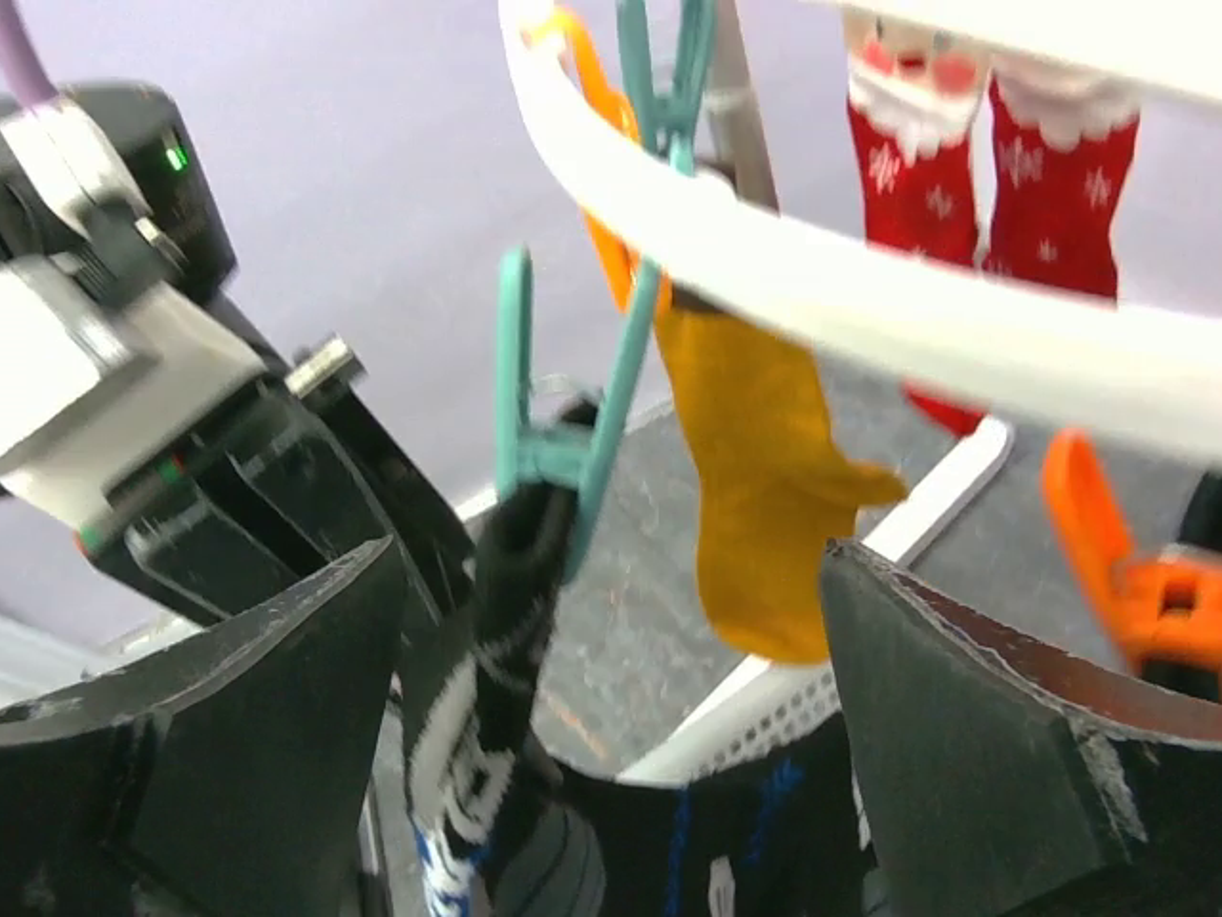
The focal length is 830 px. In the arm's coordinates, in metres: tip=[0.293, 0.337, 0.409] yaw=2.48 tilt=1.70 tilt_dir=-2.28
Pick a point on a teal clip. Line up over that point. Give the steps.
Teal clip: pixel (568, 446)
Going straight down, the gripper lands at: (609, 553)
Error right in the image ≈ -0.002 m
Error up in the image ≈ 0.009 m
Image right, in the arm's axes = (cos(yaw), sin(yaw)) = (cos(2.48), sin(2.48)) = (-0.789, 0.614)
Image up, in the arm's axes = (-sin(yaw), cos(yaw)) = (-0.614, -0.789)
Move = error right * image right + error up * image up = -0.002 * (-0.789, 0.614) + 0.009 * (-0.614, -0.789) = (-0.004, -0.008) m
New position = tip + move = (0.293, 0.337) + (-0.004, -0.008) = (0.289, 0.329) m
Distance to move = sqrt((-0.004)^2 + (-0.008)^2) = 0.009 m
Lined up already (within 0.02 m)? 0.009 < 0.02, so yes
